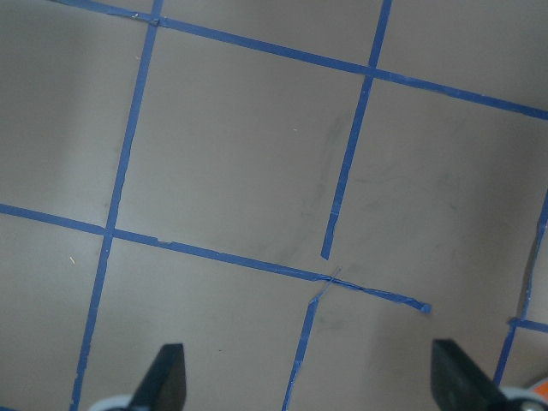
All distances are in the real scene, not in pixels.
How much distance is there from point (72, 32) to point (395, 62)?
35.2 cm

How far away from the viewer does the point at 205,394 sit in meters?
0.466

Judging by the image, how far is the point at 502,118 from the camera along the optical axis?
0.443 meters

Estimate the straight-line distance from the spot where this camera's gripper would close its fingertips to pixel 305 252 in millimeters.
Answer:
294

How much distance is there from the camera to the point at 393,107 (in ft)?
1.445

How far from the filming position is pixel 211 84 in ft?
1.427

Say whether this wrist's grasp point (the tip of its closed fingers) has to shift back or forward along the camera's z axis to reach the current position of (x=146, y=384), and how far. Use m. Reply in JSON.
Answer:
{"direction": "back", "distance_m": 0.044}

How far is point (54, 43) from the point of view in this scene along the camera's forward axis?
0.428 metres

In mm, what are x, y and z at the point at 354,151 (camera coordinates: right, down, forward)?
(88, -62, 444)

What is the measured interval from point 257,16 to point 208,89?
0.308 ft

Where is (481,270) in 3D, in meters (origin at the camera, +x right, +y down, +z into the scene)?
(0.239, 0.073, 0.459)

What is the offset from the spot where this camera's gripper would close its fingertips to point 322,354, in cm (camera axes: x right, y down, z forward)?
(4.3, 11.5, 30.4)

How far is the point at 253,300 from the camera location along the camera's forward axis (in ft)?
1.501

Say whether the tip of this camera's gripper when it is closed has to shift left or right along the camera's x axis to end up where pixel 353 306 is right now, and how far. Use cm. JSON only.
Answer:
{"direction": "right", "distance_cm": 7.8}

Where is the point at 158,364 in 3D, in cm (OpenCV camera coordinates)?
(-3.8, 5.1, 12.8)

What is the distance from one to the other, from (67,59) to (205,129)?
16.6 centimetres

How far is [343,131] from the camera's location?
0.442 m

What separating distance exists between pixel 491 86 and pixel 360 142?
0.518ft

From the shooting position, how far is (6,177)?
1.444 feet

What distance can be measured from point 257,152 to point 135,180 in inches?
5.46

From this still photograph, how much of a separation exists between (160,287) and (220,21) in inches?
11.87

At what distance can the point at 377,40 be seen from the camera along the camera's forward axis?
434mm
